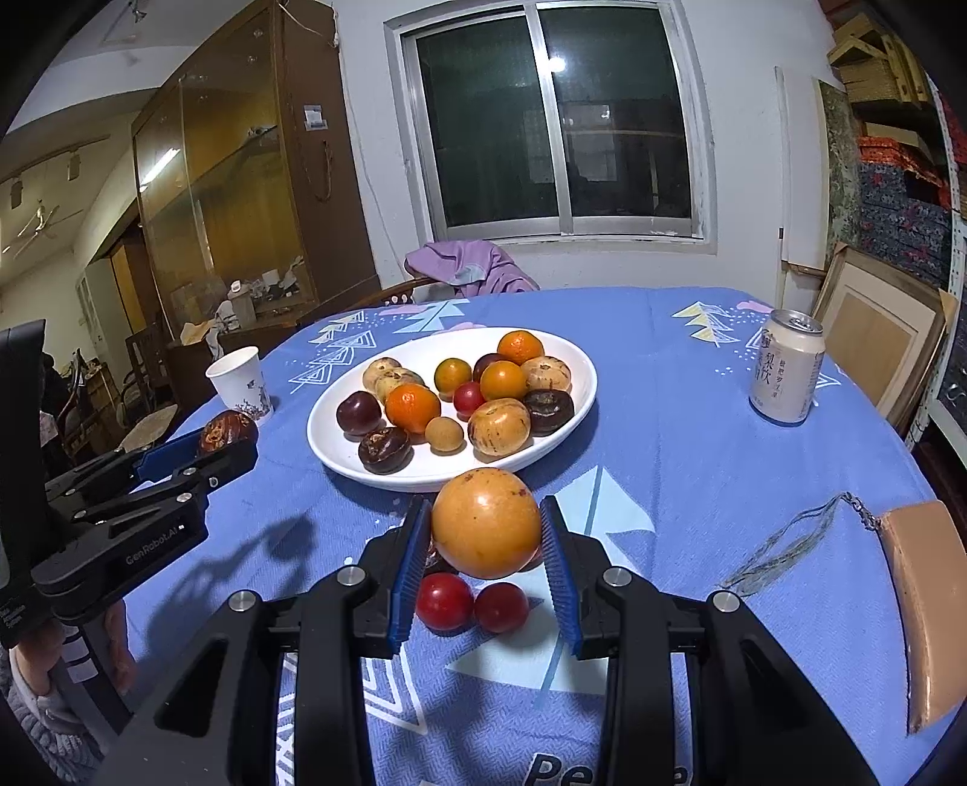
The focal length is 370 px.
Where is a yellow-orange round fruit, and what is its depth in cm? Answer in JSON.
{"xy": [485, 522], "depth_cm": 10.8}
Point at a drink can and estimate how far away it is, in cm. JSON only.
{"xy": [790, 347], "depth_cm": 22.2}
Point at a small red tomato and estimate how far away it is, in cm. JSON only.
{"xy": [501, 607], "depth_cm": 16.1}
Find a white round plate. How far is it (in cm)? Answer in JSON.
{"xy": [421, 356], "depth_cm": 42.0}
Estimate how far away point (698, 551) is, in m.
0.18
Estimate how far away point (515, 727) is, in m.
0.12
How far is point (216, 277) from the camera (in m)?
1.41
